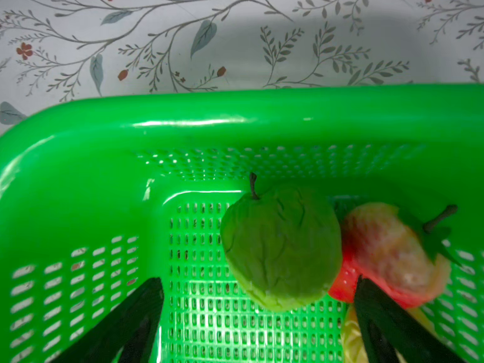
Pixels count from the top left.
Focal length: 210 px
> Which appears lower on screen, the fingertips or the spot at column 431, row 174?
the fingertips
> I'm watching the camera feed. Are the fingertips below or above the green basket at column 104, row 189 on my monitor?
below
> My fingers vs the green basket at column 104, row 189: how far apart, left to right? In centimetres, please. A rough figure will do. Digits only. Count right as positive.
-8
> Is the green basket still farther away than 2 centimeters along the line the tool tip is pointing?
yes
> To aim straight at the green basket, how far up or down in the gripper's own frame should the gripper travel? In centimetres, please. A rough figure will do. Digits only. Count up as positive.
+3
